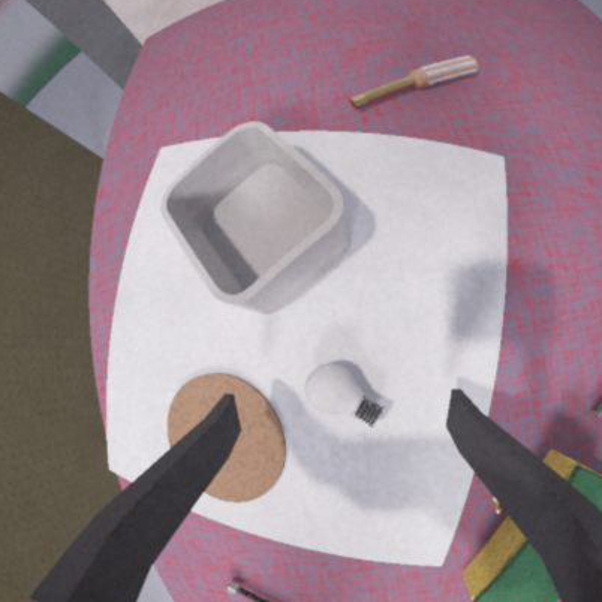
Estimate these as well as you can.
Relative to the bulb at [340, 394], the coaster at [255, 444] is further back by 1.1in.
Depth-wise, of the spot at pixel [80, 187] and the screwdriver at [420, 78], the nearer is the screwdriver at [420, 78].
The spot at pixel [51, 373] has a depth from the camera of 15.5in.
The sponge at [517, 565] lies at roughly 3.4in from the camera.
